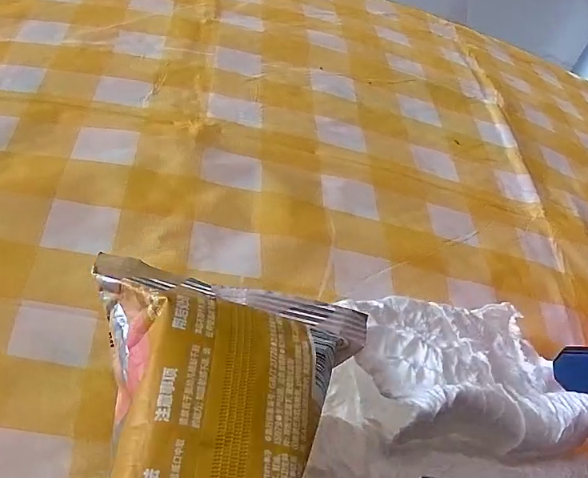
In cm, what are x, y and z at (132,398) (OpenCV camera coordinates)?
(-3.8, 3.8, 13.5)

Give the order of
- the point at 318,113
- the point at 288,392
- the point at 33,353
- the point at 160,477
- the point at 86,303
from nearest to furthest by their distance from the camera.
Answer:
the point at 160,477 → the point at 288,392 → the point at 33,353 → the point at 86,303 → the point at 318,113

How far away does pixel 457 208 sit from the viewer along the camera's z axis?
34.7cm

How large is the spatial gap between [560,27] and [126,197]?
1.91 meters

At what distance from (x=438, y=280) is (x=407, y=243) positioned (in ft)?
0.09

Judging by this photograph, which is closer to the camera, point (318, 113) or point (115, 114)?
point (115, 114)

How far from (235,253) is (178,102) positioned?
0.12 metres

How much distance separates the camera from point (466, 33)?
566 mm

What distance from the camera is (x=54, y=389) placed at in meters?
0.20

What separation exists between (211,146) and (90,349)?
5.51 inches

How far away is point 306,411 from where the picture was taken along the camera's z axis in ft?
0.47

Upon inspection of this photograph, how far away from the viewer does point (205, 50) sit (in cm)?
38.3

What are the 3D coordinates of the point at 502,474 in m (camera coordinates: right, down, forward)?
(0.081, 0.084, 0.204)

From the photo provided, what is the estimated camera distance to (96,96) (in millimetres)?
318

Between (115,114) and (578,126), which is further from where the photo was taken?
(578,126)

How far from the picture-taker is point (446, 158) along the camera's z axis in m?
0.38

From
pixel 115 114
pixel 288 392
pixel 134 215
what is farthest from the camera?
pixel 115 114

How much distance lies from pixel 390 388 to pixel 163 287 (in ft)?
0.28

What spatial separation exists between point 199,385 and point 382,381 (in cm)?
8.2

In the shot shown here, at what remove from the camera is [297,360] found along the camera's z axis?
0.15 meters

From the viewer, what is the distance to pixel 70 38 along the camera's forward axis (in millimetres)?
355

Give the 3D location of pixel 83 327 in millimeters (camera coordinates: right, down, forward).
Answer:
(-81, 33, 219)

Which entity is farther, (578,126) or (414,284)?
(578,126)
